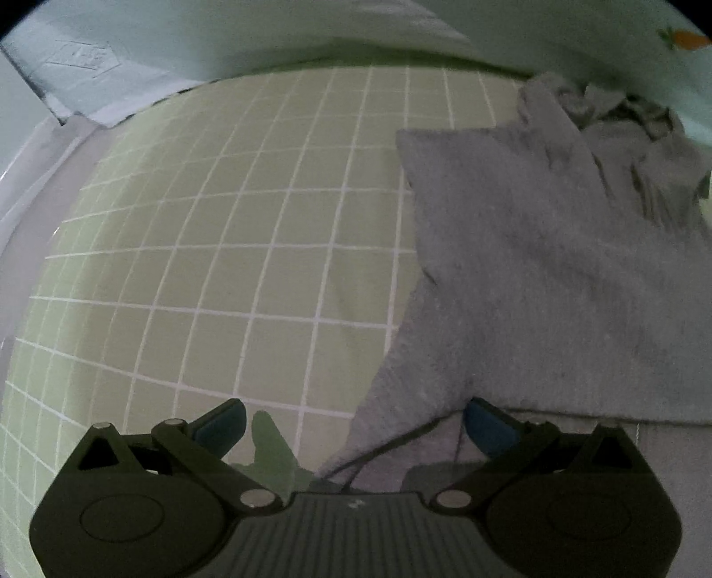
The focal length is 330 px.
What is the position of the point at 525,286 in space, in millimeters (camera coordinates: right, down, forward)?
(91, -23, 172)

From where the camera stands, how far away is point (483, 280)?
0.176m

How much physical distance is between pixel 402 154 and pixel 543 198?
0.104m

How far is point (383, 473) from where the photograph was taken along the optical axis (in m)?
0.148

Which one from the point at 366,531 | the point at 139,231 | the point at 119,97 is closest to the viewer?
the point at 366,531

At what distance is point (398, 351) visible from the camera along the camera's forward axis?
16.8 centimetres

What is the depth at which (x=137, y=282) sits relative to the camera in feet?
0.678

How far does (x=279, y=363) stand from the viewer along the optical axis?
6.94 inches

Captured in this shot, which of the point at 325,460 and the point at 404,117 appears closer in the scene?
the point at 325,460

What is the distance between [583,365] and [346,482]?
0.456 feet

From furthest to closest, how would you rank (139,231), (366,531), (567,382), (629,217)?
(139,231) → (629,217) → (567,382) → (366,531)

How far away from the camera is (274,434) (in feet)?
0.535

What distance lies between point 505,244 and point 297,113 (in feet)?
0.718

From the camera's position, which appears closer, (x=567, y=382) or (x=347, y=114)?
(x=567, y=382)

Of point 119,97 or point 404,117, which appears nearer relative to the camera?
point 404,117

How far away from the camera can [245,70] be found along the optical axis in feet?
0.987

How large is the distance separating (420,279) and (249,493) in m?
0.143

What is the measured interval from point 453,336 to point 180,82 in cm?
45.9

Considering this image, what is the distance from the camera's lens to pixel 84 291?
0.211 m

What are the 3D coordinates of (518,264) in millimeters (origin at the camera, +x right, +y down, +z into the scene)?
(89, -36, 177)

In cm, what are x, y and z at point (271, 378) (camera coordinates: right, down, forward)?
(-4.9, 2.7, 17.4)

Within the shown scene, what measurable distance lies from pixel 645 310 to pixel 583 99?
0.220 m

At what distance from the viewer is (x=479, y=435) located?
0.410 ft
